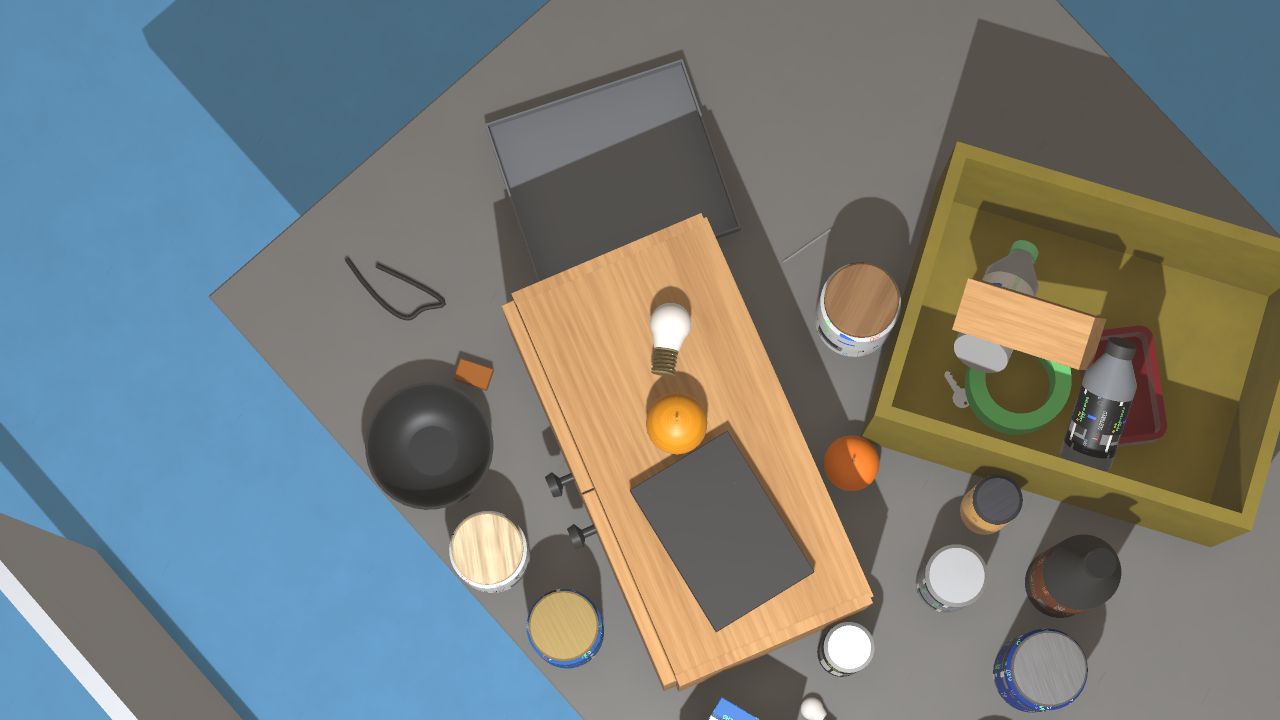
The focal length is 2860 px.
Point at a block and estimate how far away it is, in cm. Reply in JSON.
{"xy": [1029, 324], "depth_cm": 295.0}
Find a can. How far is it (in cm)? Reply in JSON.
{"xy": [991, 504], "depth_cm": 300.5}
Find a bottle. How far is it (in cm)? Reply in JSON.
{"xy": [1073, 576], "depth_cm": 289.9}
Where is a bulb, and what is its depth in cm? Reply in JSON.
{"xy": [668, 336], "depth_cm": 292.6}
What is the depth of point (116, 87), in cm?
398.3
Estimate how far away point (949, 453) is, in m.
3.039
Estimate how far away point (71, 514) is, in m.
3.898
